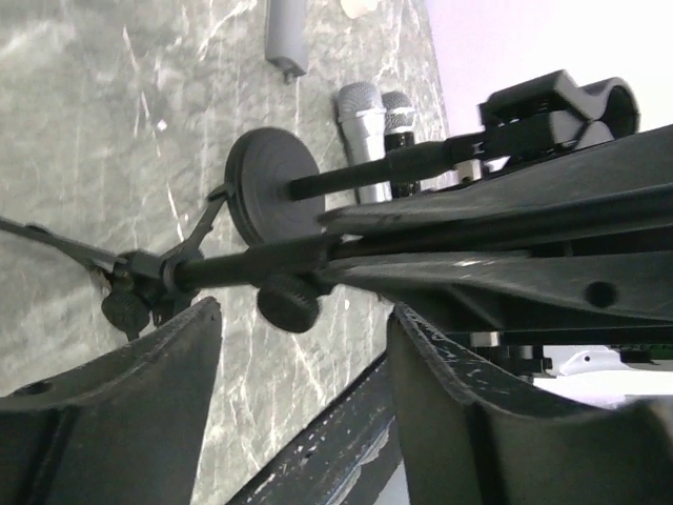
Figure out the depth difference between the surface at <16, 101> and the closer surface at <35, 394>
1: 3.8 in
2: 5.9 in
2
Now find how far the surface at <549, 29> is from the surface at <355, 357>.
1: 43.1 in
2: 12.8 in
3: 23.5 in
4: 7.0 in
3
Work out how far the surface at <549, 29> is from the camera's viewpoint.
1: 12.9 in
2: 27.8 in
2
